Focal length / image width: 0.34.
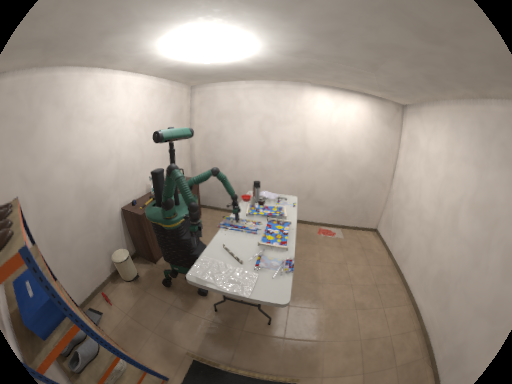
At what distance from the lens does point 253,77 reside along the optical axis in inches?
91.30

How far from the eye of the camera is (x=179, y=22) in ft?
2.31

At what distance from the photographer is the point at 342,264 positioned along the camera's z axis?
2171 mm

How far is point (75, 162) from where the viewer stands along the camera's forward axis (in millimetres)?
1054

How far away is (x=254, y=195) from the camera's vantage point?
7.352ft

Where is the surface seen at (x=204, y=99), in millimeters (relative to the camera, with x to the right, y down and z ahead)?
(-938, -1685, 2790)

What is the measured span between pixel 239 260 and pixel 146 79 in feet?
8.26

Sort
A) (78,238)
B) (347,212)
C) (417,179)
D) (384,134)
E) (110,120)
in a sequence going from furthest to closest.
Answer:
(347,212) > (384,134) > (417,179) > (110,120) > (78,238)

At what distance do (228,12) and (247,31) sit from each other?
0.997ft

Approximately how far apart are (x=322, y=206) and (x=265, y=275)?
2208 mm

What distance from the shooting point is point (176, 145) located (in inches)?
108.76

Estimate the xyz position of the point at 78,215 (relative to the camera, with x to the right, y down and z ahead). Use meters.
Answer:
(-1.845, 0.244, 1.136)

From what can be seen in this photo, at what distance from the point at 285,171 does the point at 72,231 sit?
3.15m

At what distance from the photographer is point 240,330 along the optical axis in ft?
4.28

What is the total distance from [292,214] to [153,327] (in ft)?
6.57

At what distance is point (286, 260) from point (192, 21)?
1.91m

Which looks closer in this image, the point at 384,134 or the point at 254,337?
the point at 254,337

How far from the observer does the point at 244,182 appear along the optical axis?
10.494 ft

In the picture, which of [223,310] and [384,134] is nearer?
[223,310]

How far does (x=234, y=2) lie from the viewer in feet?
1.85

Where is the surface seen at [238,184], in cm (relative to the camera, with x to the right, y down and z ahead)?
(-32.5, -13.9, 324.1)

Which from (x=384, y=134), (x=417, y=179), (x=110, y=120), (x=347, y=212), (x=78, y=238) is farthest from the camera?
(x=347, y=212)

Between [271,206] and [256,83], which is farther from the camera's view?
[256,83]
